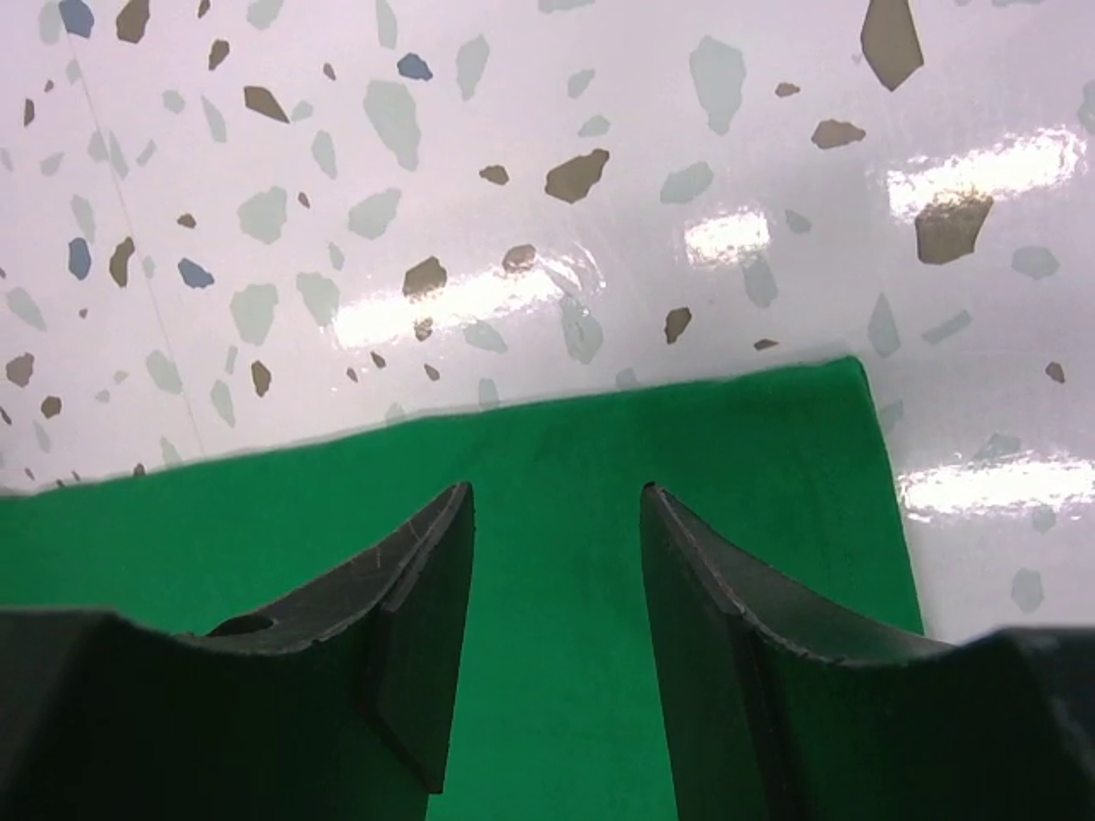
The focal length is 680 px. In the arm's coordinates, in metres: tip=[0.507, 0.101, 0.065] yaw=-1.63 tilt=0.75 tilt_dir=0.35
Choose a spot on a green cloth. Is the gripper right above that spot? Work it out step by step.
Green cloth: pixel (774, 454)
Where the gripper would land: (615, 451)
Error right in the picture ≈ 0.044 m
Error up in the picture ≈ 0.003 m
Picture right, in the arm's axes = (cos(yaw), sin(yaw)) = (cos(-1.63), sin(-1.63)) = (-0.059, -0.998)
Picture up, in the arm's axes = (-sin(yaw), cos(yaw)) = (0.998, -0.059)
Move = error right × picture right + error up × picture up = 0.044 × (-0.059, -0.998) + 0.003 × (0.998, -0.059) = (0.000, -0.044) m
Goal = tip + move = (0.507, 0.101) + (0.000, -0.044) = (0.507, 0.057) m
Length of the move = √(0.000² + (-0.044)²) = 0.044 m
Lined up (within 0.02 m)? 0.044 ≥ 0.02, so no
